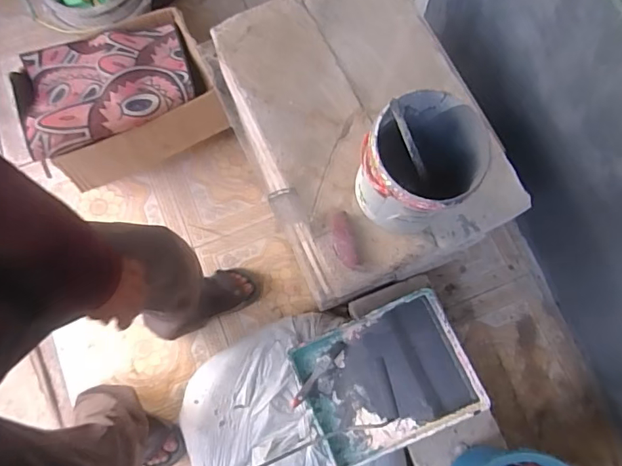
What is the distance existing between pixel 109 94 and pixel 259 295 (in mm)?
603

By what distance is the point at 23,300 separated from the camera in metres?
0.509

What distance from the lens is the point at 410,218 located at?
753mm

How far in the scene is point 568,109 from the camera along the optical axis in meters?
0.988

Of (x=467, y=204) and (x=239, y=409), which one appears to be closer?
(x=467, y=204)

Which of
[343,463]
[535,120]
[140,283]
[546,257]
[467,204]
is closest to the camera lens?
[140,283]

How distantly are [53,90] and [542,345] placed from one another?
1395 millimetres

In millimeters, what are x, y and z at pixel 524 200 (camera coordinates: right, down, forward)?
(398, -60, 875)

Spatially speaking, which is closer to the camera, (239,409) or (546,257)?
(239,409)

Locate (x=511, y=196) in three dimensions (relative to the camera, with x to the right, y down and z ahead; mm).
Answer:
(379, -69, 886)

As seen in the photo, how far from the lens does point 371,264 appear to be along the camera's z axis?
833 mm

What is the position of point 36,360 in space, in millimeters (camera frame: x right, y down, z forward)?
(-694, 322, 1168)

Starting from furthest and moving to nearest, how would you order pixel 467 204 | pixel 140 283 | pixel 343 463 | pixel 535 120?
1. pixel 535 120
2. pixel 343 463
3. pixel 467 204
4. pixel 140 283

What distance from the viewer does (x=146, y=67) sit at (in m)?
1.131

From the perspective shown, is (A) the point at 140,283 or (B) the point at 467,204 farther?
(B) the point at 467,204

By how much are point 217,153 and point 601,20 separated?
3.066 feet

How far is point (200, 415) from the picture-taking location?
1054mm

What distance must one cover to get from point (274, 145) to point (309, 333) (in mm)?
476

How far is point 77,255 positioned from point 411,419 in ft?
2.608

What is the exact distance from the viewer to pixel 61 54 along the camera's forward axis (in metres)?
1.157

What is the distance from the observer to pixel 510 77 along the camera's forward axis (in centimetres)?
115.3

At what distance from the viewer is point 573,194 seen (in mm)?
1058

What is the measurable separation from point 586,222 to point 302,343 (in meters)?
0.725
